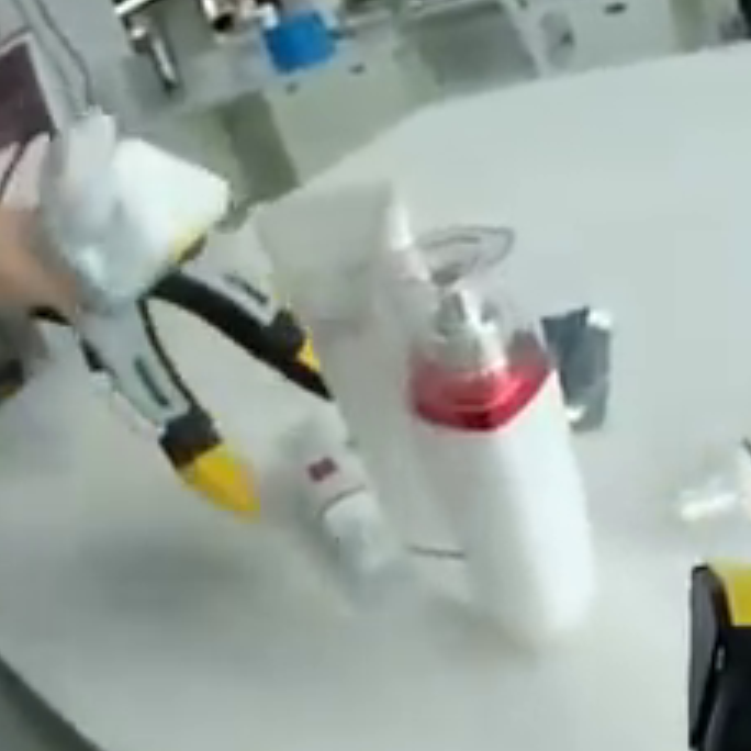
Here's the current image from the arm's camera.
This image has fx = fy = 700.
Before I do anything, I need to know how wide the small bottle at (x=495, y=462) is.
A) 10.6 cm B) 5.1 cm
Answer: B) 5.1 cm
Need depth of the small bottle at (x=495, y=462) from the camera.
A) 11.9 cm B) 7.1 cm C) 20.0 cm
Answer: C) 20.0 cm
